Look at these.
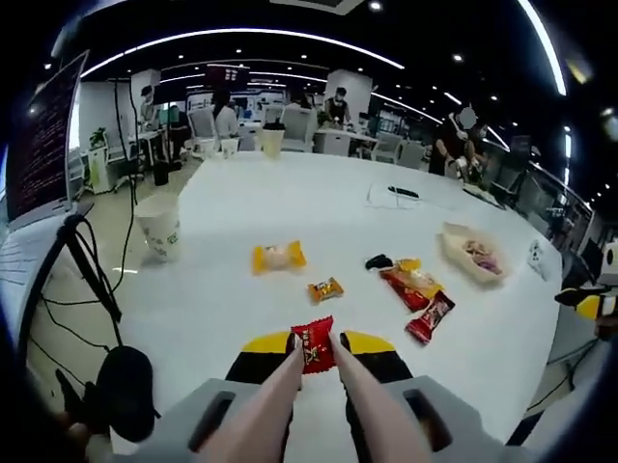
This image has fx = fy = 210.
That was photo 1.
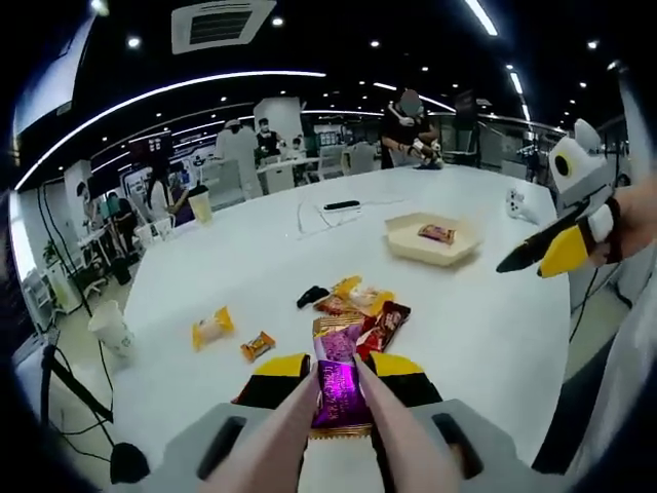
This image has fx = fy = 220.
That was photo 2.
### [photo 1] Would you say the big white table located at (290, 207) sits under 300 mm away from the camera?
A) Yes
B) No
B

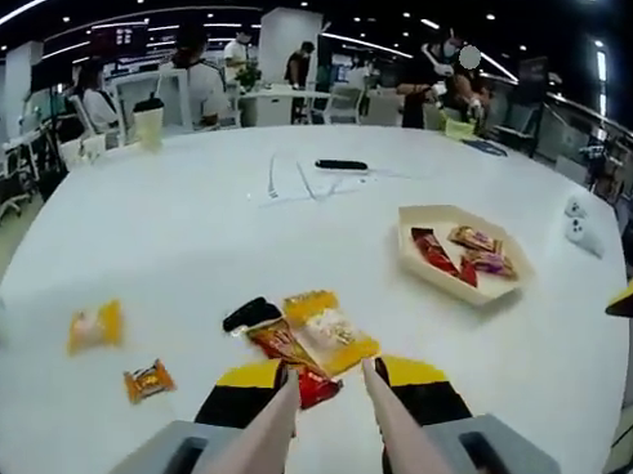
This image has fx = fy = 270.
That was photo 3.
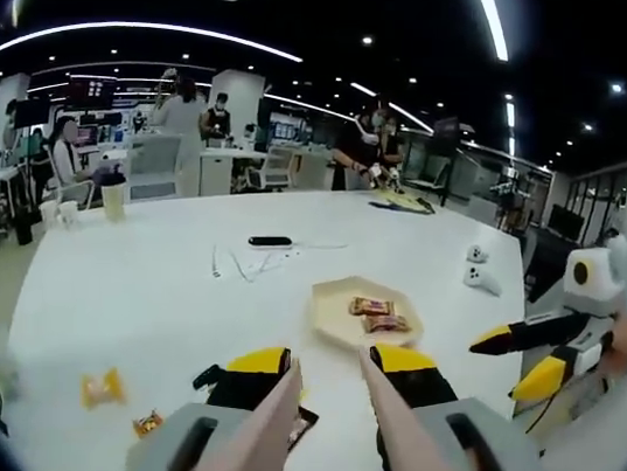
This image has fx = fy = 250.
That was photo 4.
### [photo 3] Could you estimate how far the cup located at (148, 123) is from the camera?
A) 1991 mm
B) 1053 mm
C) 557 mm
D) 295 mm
C

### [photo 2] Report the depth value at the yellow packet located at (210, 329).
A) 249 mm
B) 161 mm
A

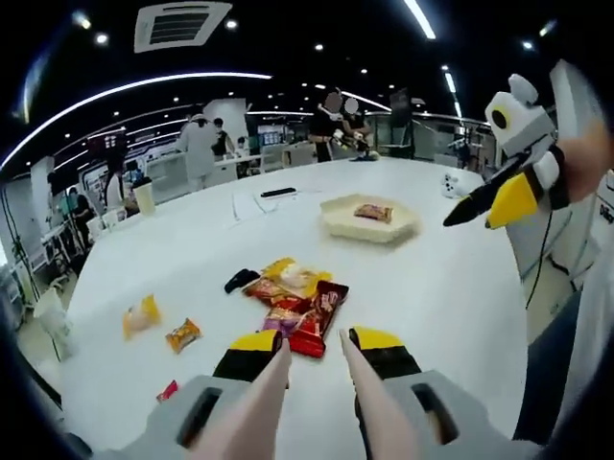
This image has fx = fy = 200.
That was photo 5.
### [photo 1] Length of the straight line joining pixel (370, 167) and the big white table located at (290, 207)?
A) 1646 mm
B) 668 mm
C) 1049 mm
B

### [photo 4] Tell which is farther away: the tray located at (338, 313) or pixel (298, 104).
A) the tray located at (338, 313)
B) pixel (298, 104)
B

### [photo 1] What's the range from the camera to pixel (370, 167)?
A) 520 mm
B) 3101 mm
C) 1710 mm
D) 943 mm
D

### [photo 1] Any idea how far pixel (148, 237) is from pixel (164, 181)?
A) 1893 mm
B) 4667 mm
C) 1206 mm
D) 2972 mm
D

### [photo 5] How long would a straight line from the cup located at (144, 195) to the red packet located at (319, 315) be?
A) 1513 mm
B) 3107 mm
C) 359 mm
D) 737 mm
D

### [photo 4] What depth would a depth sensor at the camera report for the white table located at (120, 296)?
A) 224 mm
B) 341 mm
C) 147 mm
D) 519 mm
B

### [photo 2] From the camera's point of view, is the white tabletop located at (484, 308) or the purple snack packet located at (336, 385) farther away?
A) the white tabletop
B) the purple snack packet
A

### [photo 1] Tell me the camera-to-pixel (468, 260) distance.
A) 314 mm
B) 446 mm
A

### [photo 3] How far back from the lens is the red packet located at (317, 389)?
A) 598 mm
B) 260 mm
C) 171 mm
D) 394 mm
C

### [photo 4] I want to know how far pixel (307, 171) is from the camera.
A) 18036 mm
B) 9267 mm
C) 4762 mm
C

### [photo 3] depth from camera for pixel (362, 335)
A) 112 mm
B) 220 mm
B

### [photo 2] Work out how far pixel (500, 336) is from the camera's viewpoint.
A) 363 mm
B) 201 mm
B

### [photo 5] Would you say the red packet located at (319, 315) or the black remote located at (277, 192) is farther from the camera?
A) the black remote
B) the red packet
A

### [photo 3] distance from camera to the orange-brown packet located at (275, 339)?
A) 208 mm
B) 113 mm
A

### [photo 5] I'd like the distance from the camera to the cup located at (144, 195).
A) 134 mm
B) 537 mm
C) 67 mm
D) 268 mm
B

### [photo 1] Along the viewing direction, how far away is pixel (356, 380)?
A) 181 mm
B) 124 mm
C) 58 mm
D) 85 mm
C

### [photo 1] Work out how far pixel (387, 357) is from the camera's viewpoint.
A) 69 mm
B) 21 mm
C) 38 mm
A

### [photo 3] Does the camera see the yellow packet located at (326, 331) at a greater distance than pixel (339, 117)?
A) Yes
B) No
B

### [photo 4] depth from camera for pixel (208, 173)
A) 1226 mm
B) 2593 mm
B

